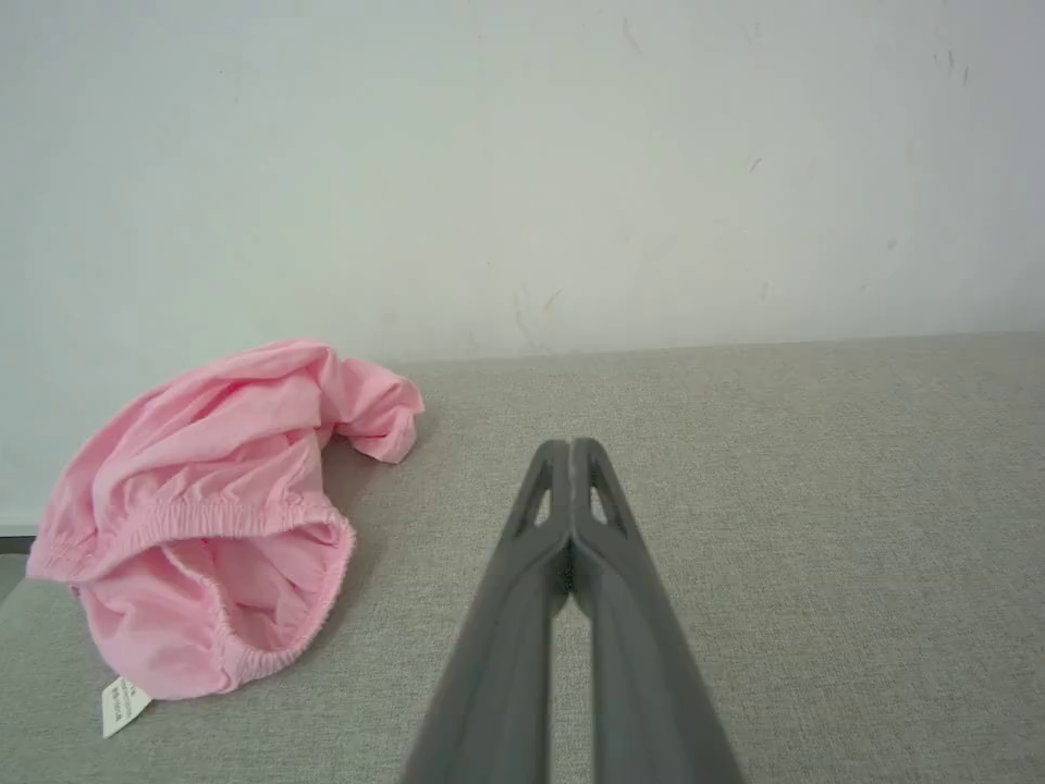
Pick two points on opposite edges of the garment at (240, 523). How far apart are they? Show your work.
Physical span ≈ 14.4 cm
Opposite edges: (84, 445), (345, 575)
Span in the image = √((345 − 84)² + (575 − 445)²) = 292 px
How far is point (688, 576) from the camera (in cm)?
24.7
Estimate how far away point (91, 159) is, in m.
0.48
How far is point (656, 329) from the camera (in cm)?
60.6
